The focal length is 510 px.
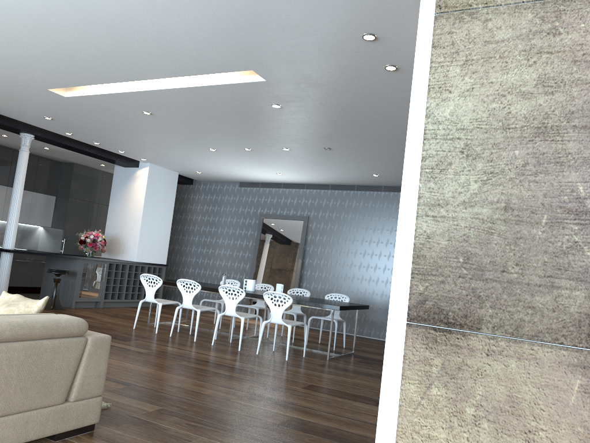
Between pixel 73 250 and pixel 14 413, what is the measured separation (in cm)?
980

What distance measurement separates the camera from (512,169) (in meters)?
1.50

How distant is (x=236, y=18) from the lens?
3.95 metres

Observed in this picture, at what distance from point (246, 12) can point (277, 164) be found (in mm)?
5454

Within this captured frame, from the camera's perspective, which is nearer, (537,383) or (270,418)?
(537,383)

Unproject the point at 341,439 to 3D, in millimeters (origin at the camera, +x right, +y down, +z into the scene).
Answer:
(326, 1513, 3544)

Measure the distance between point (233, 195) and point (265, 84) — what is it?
21.8ft

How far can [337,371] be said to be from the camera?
6.07 m

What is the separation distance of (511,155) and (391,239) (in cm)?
856

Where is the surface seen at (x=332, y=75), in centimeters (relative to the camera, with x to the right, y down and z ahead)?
(35, -139, 486)

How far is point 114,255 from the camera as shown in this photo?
35.2 feet

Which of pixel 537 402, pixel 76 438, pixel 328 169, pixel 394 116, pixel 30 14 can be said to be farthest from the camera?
pixel 328 169

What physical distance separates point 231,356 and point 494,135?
527cm

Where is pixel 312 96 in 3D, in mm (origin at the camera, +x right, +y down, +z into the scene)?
(189, -1344, 5503)

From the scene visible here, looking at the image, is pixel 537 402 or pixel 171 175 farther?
pixel 171 175

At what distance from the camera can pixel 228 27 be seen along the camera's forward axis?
13.5 ft

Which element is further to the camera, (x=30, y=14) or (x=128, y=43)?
(x=128, y=43)

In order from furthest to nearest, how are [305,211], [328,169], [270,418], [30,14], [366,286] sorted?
[305,211] > [366,286] > [328,169] > [30,14] > [270,418]

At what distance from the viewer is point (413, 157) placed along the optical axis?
248 centimetres

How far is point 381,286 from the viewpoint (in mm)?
9923

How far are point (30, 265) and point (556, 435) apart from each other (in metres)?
11.4

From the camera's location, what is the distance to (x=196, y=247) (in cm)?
1206

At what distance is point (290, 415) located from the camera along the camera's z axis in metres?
3.99
